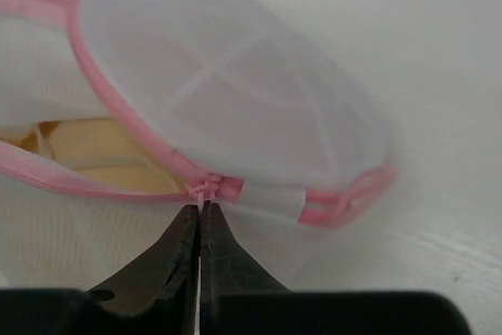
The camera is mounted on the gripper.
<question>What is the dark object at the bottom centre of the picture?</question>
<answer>It is a black gripper with its fingers brought together.</answer>
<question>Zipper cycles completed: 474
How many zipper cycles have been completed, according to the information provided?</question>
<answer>474 zipper cycles.</answer>
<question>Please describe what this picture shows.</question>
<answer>A dark gripper holds the pink zipper of a partly open white mesh bag, with a yellowish object visible through the opening, on a pale surface.</answer>
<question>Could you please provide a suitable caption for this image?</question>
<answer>A robotic gripper grasps the zipper of a white mesh bag with pink trim.</answer>
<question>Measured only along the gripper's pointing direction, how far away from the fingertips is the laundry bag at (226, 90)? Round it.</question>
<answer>9 centimeters</answer>
